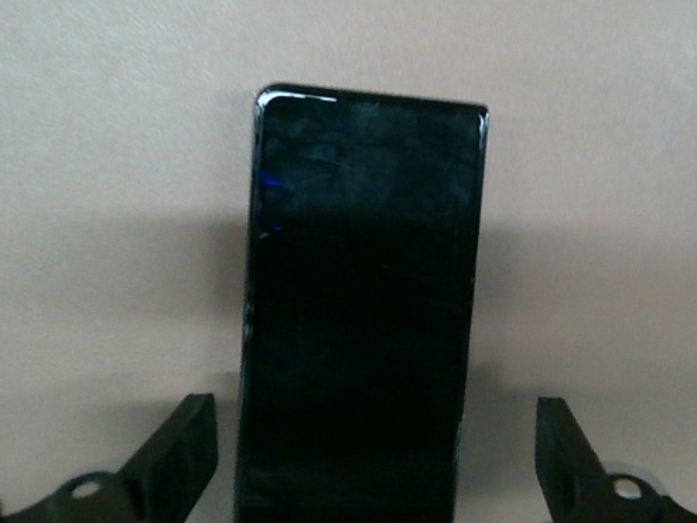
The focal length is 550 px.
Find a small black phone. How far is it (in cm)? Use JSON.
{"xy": [368, 190], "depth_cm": 13.6}
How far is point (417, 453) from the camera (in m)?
0.14
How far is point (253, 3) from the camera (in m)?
0.16
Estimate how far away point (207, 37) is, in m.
0.16
